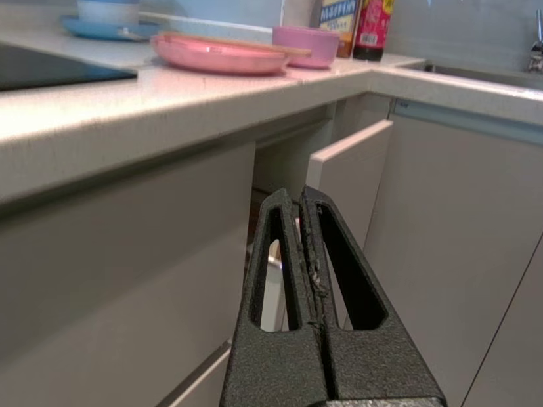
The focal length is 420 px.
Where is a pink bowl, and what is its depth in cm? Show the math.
Location: (301, 37)
Edge pixels: (274, 44), (336, 50)
Size in the image = sqrt((336 - 274)**2 + (50 - 44)**2) = 62 px
Physical size ~ 10.0 cm
Distance from the camera = focal length * physical size / size in the image = 420 * 10.0 / 62 = 67.7 cm
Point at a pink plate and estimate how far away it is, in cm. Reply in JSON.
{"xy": [193, 54], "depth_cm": 50.8}
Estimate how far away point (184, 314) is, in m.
0.556
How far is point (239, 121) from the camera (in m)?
0.466
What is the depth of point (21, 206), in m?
0.305
